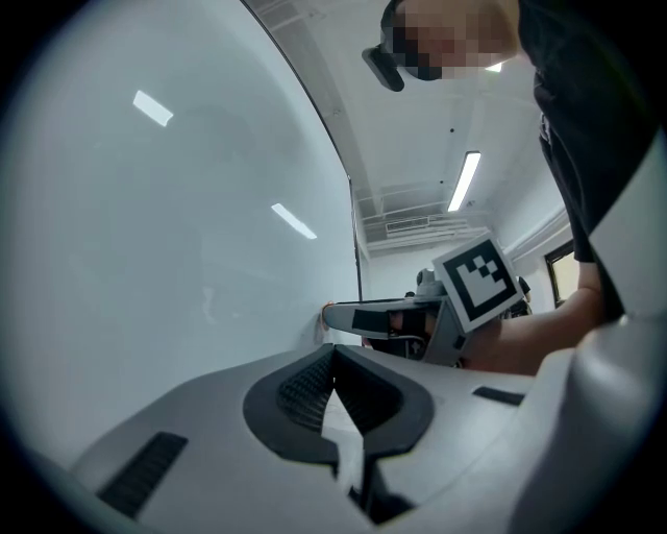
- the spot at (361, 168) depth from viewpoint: 232.3 cm.
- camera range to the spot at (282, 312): 13.2 cm.
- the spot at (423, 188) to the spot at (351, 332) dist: 337.8 cm.
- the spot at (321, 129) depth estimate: 31.2 cm.
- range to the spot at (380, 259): 376.8 cm.
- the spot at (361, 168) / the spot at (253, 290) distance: 281.0 cm.
